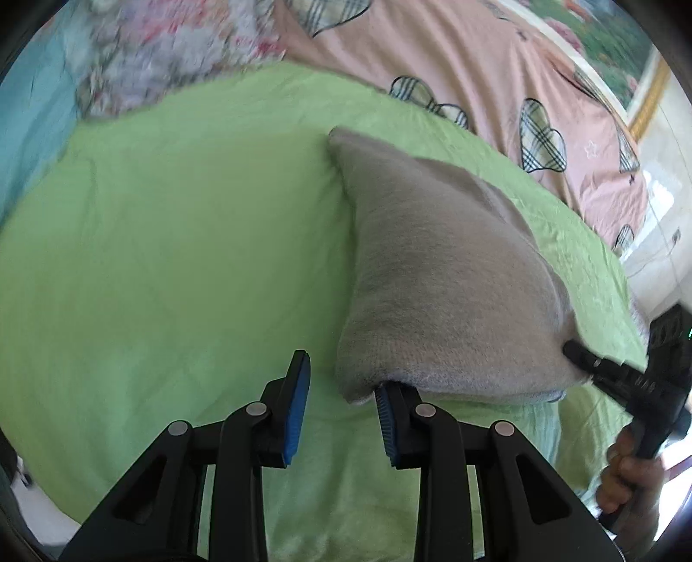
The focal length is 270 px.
* **green sheet in view:** Y
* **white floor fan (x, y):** no white floor fan in this image
* **depth of point column 440, row 125:** 0.46 m
